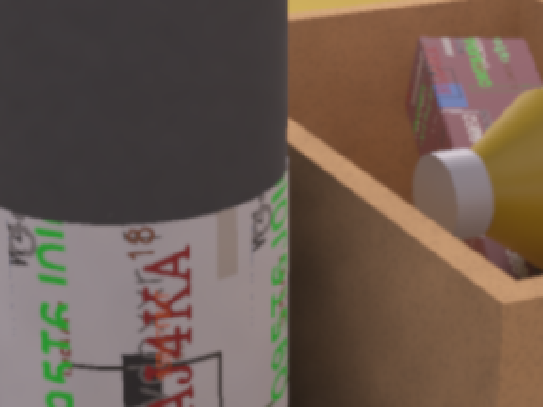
| sensor-to-point (x=340, y=123) distance | 70.1 centimetres |
| sensor-to-point (x=517, y=255) distance | 52.9 centimetres |
| sensor-to-point (x=161, y=289) distance | 36.8 centimetres |
| sensor-to-point (x=372, y=44) distance | 69.3 centimetres |
| sensor-to-point (x=394, y=29) distance | 69.5 centimetres |
| sensor-to-point (x=121, y=319) distance | 37.0 centimetres |
